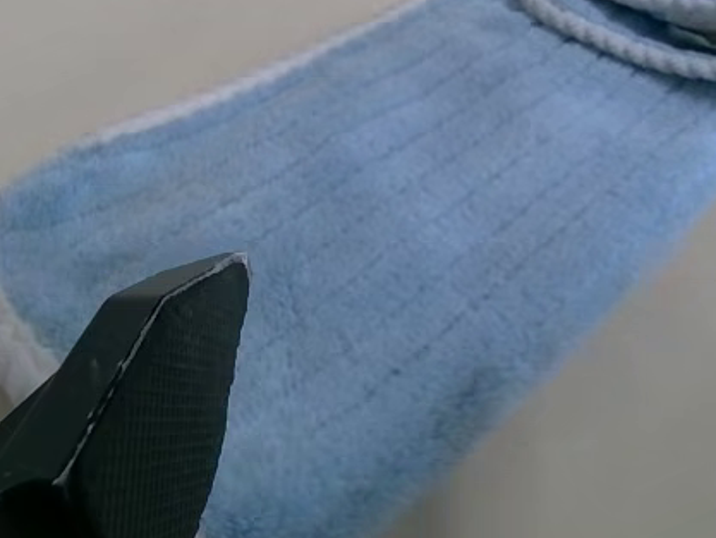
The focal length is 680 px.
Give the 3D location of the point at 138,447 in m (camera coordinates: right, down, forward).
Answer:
(-0.021, 0.017, 0.069)

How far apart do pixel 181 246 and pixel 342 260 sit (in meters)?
0.04

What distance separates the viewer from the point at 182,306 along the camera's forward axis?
8.1 cm

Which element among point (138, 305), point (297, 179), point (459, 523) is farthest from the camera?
point (297, 179)

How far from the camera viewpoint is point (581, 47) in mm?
218

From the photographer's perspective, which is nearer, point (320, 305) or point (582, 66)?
point (320, 305)

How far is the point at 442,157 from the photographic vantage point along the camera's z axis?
7.20 inches

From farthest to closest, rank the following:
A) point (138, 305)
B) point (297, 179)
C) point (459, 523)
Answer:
1. point (297, 179)
2. point (459, 523)
3. point (138, 305)

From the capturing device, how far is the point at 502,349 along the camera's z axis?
0.15m

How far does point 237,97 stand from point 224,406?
122mm

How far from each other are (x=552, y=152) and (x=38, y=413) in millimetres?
155

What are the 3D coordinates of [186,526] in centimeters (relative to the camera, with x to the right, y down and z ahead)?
(-1.9, 2.8, 7.9)

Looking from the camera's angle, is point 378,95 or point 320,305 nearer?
point 320,305

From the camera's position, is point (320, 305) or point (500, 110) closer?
point (320, 305)

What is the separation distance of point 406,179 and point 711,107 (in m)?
0.11

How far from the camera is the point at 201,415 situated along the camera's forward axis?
85 millimetres

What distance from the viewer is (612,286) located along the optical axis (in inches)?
6.41

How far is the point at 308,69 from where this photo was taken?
205 millimetres

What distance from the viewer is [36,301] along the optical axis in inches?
5.90

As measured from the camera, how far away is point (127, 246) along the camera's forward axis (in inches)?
6.22

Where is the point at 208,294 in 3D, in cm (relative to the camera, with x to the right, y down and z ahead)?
(-1.9, 0.3, 8.9)

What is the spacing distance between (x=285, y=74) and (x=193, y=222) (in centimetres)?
6.4
